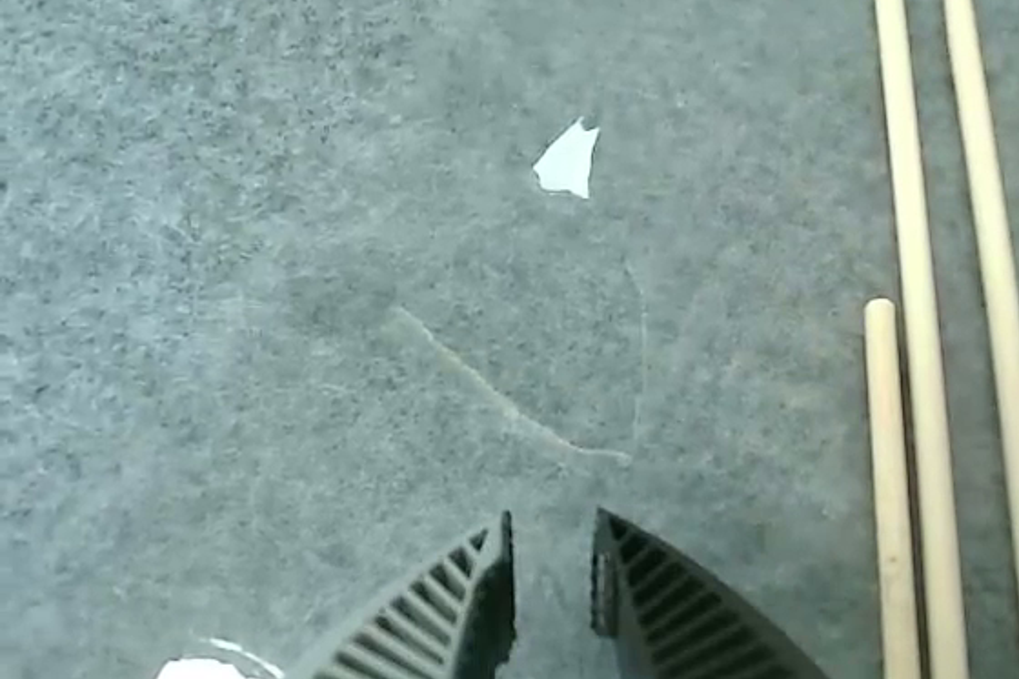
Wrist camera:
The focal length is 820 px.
Q1. Tell me the width of the small white scrap in the real world. Give it in centimetres. Return JSON.
A1. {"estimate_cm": 1.1}

